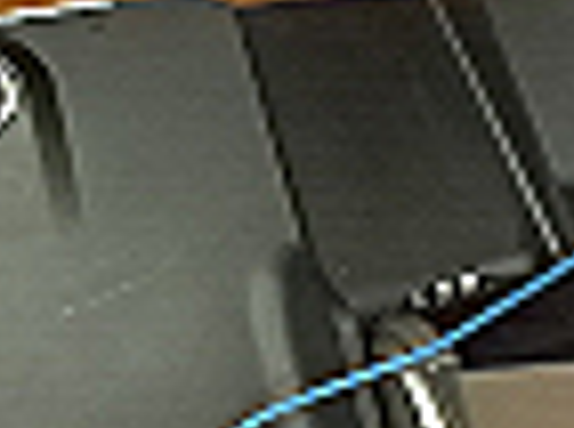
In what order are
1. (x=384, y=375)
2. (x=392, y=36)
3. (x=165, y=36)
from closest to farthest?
(x=384, y=375)
(x=165, y=36)
(x=392, y=36)

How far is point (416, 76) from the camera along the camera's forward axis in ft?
1.79

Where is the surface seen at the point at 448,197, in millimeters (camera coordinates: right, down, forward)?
(114, -12, 510)

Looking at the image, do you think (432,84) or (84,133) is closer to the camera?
(84,133)

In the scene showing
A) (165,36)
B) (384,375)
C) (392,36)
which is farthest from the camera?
(392,36)

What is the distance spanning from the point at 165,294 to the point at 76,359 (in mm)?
58

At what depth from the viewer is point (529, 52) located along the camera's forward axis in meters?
0.54

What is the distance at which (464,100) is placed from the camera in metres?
0.55

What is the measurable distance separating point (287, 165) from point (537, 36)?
8.80 inches

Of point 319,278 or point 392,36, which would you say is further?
point 392,36

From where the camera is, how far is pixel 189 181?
441mm

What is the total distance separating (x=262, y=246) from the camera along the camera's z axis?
43.5 cm

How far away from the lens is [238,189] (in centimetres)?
44.4

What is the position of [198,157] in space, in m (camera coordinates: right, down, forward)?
(-0.054, -0.035, 0.446)

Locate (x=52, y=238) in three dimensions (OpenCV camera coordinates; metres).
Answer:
(-0.131, 0.013, 0.418)

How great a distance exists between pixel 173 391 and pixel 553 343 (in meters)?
0.20

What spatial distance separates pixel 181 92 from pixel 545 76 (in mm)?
270

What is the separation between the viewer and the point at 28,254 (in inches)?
16.29

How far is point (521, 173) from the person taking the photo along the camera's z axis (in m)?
0.53

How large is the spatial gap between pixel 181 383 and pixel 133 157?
0.14 m

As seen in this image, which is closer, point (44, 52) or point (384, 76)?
point (44, 52)

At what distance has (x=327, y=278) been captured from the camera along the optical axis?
1.506 feet

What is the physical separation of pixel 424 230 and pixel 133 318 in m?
0.20
